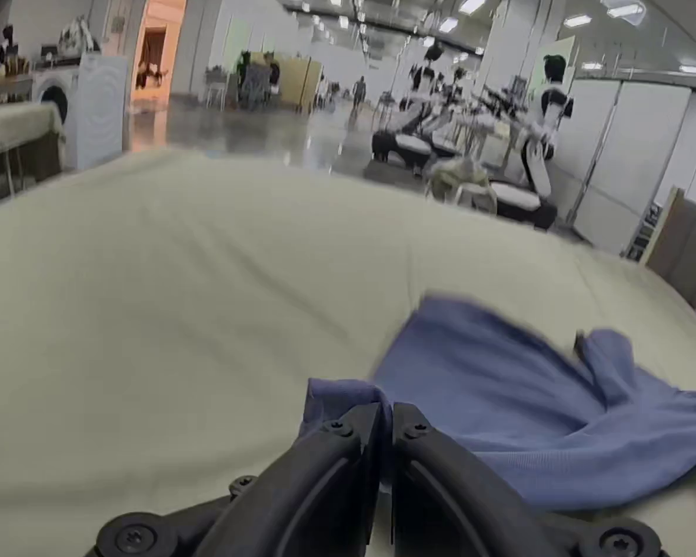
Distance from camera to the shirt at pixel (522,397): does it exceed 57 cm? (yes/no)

no

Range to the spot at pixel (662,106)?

I'd say 174.4 cm.

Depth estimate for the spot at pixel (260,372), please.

It's about 29.1 cm away.

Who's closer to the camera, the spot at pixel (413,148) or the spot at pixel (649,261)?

The spot at pixel (649,261) is closer.

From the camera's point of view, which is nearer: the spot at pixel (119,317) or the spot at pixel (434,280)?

The spot at pixel (119,317) is nearer the lens.

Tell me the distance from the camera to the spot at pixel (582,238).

290.2 cm from the camera.

